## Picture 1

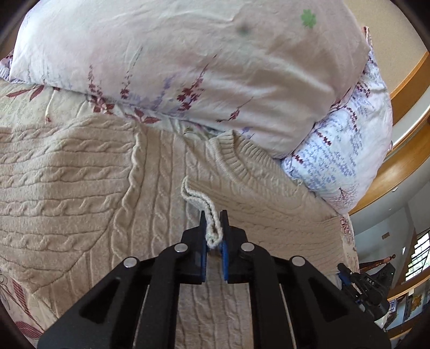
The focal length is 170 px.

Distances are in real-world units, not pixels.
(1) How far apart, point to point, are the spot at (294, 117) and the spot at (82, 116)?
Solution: 259 millimeters
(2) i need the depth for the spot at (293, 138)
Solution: 234 millimeters
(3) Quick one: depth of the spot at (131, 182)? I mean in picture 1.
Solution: 118 millimeters
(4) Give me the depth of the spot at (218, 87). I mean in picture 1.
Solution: 142 millimeters
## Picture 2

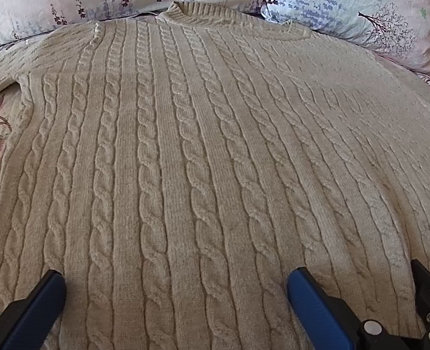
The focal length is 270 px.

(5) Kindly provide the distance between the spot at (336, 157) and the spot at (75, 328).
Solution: 177 millimeters
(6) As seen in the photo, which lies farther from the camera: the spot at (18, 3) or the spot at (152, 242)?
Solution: the spot at (18, 3)
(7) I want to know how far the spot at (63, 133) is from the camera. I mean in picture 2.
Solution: 159 millimeters
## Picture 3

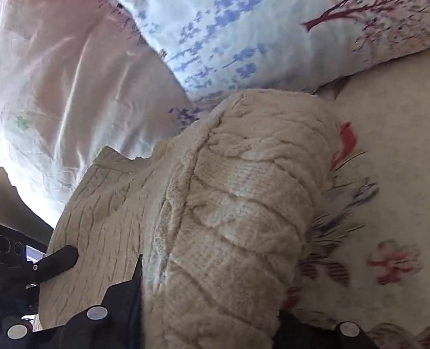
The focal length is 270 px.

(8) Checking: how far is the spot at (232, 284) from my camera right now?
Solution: 73 millimeters
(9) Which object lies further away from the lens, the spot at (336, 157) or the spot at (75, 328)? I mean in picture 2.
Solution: the spot at (336, 157)
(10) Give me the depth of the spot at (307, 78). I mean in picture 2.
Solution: 242 millimeters
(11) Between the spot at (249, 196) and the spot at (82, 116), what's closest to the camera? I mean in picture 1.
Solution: the spot at (82, 116)
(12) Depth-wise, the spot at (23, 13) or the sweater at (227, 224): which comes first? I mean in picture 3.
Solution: the sweater at (227, 224)
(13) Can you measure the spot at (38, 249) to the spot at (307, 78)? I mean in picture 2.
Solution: 261 millimeters
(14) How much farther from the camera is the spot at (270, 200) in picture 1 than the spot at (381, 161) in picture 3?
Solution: 71 millimeters
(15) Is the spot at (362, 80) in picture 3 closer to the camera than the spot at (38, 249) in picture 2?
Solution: nope
